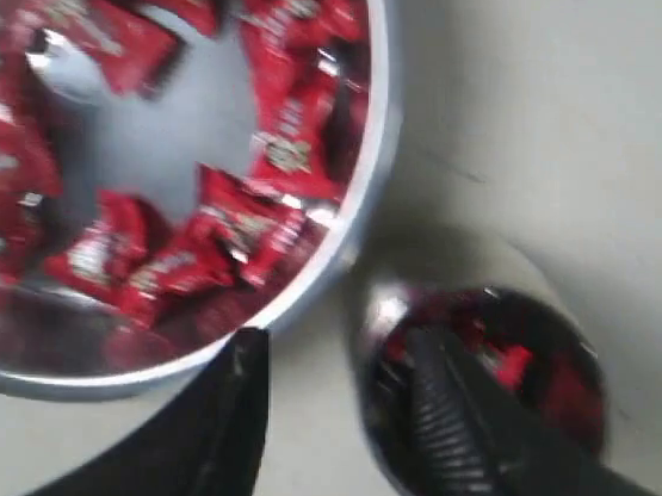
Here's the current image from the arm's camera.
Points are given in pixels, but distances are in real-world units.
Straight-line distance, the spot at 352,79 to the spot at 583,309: 4.8 inches.
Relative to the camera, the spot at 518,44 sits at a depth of 7.9 inches.
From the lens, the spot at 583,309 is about 8.8 inches away.
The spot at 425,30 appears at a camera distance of 8.0 inches.
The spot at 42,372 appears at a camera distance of 8.0 inches.
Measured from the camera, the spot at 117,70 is 8.1 inches away.
